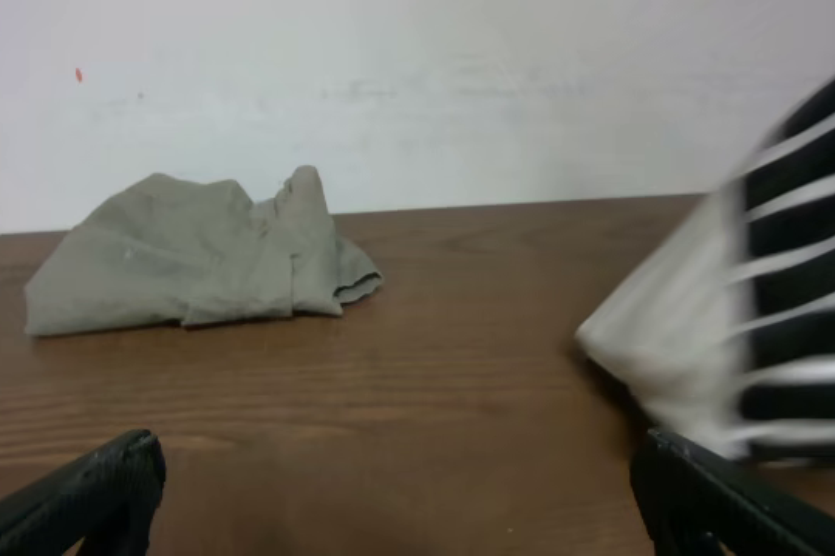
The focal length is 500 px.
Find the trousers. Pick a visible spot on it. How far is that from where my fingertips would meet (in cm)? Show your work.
Where the fingertips would meet: at (396, 455), depth ≈ 9.5 cm
Trousers: at (197, 271), depth ≈ 42.0 cm
Forward = object depth - fingertip depth = 42.0 - 9.5 = 32.5 cm
Right of the fingertips ≈ -17.1 cm
Down from the fingertips ≈ -4.0 cm
Total distance = √(forward² + right² + down²) = √(32.5² + (-17.1)² + (-4.0)²) = 36.9 cm
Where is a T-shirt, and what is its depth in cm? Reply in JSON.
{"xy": [784, 309], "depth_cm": 23.4}
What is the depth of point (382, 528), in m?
0.265
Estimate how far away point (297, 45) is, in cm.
52.6
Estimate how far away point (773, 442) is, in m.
0.235
